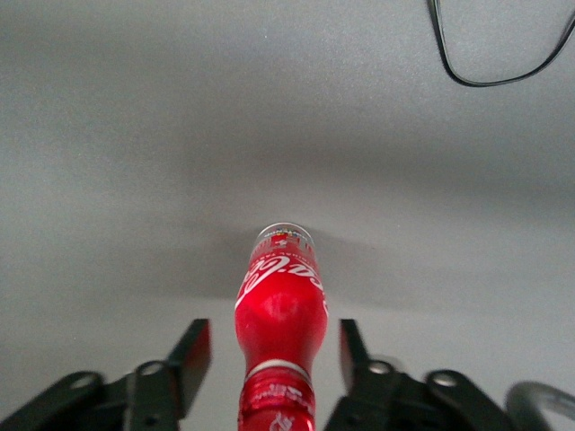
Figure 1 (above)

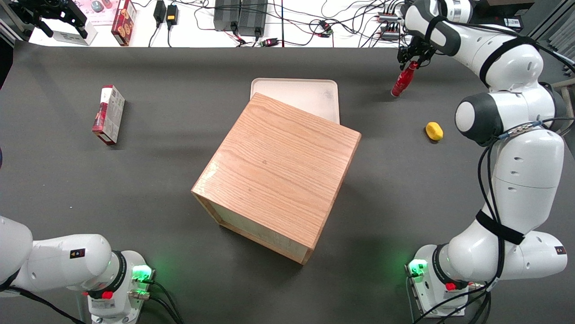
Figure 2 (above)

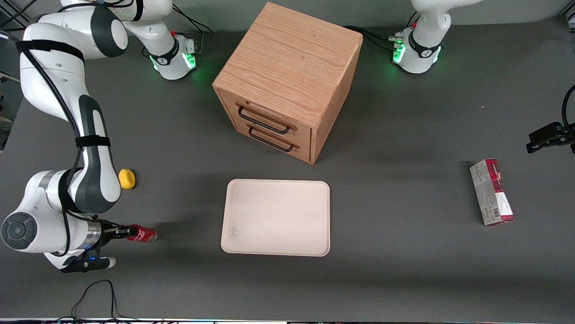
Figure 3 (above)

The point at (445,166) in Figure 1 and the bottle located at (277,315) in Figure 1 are 8in apart.
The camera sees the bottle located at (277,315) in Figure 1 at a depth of 6in.
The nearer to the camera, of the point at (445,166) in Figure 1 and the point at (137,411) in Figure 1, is the point at (137,411) in Figure 1.
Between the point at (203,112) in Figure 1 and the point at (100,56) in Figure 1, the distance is 3in.
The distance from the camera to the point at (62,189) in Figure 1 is 11in.
